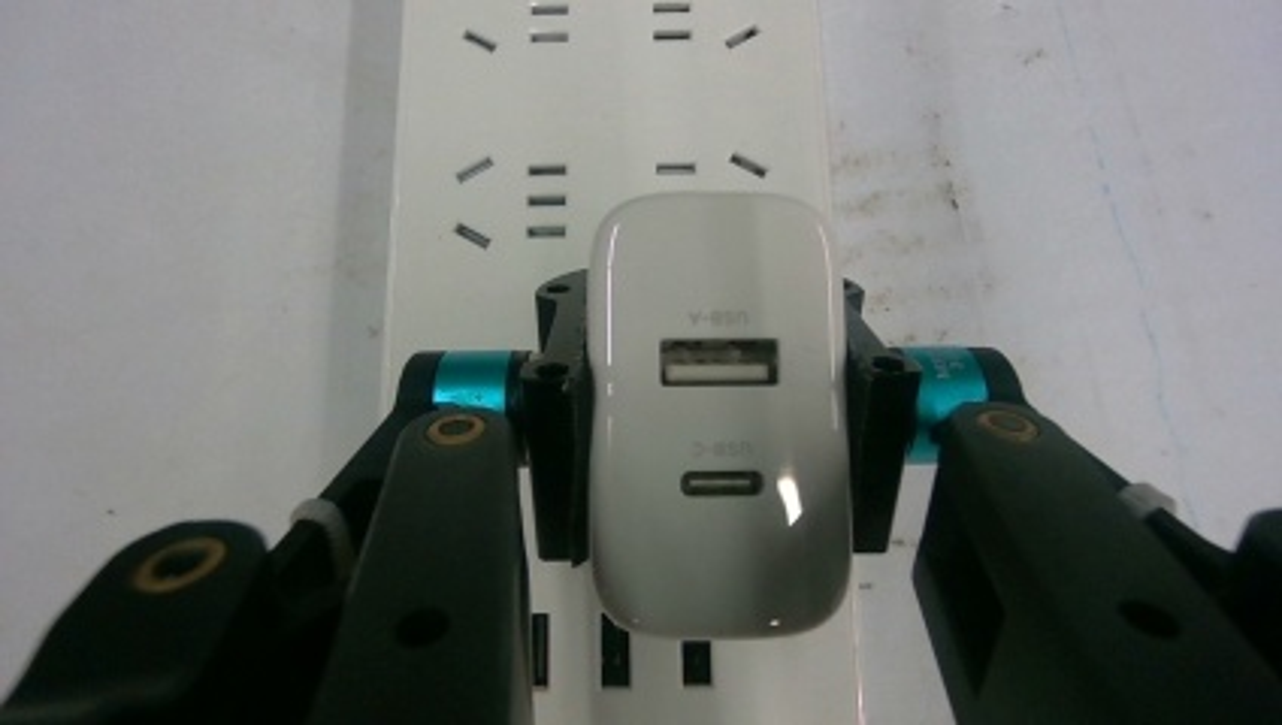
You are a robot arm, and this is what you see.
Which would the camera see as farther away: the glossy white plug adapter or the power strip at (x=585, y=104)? The power strip
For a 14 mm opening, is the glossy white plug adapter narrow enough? No
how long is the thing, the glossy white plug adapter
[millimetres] 59 mm
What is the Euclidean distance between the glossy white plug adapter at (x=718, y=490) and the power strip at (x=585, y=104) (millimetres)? 85 mm
